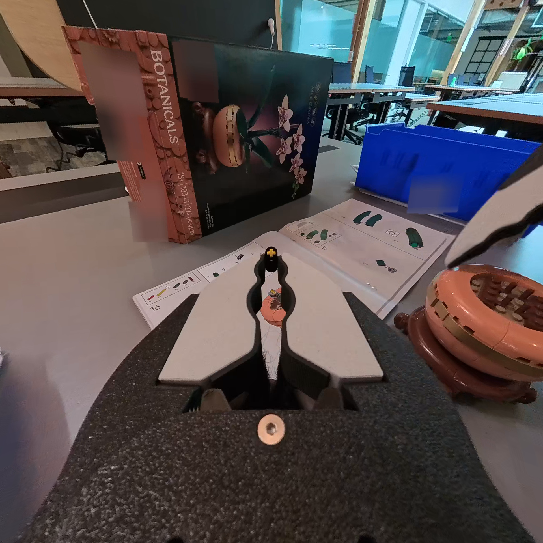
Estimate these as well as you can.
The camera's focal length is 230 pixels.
<question>what is distance of the spot at pixel (275, 81) to the camera
Roughly is fine. Use a full sentence.</question>
<answer>From where the picture was taken, the spot at pixel (275, 81) is about 26 cm away.</answer>
<question>what is distance of the spot at pixel (66, 18) to the camera
Roughly is fine. Use a full sentence.</question>
<answer>From where the picture was taken, the spot at pixel (66, 18) is about 22 cm away.</answer>
<question>what is distance of the spot at pixel (58, 157) to the camera
Roughly is fine. Use a full sentence.</question>
<answer>From where the picture was taken, the spot at pixel (58, 157) is about 259 cm away.</answer>
<question>what is distance of the spot at pixel (262, 146) to the camera
Roughly is fine. Use a full sentence.</question>
<answer>From where the picture was taken, the spot at pixel (262, 146) is about 30 cm away.</answer>
<question>what is distance of the spot at pixel (521, 347) to the camera
Roughly is fine. Use a full sentence.</question>
<answer>From where the picture was taken, the spot at pixel (521, 347) is about 12 cm away.</answer>
<question>what is distance of the spot at pixel (116, 224) to the camera
Roughly is fine. Use a full sentence.</question>
<answer>From where the picture was taken, the spot at pixel (116, 224) is about 32 cm away.</answer>
<question>Tell me the distance from the viewpoint to the spot at pixel (421, 311). Roughly is fine. Use a full sentence.</question>
<answer>The estimated depth of the spot at pixel (421, 311) from the camera is 19 cm.</answer>
<question>Roughly how far is the spot at pixel (275, 81) from the spot at pixel (58, 157) in the actual scene? Roughly is fine. Use a full sentence.</question>
<answer>The direct distance between the spot at pixel (275, 81) and the spot at pixel (58, 157) works out to 354 cm.</answer>
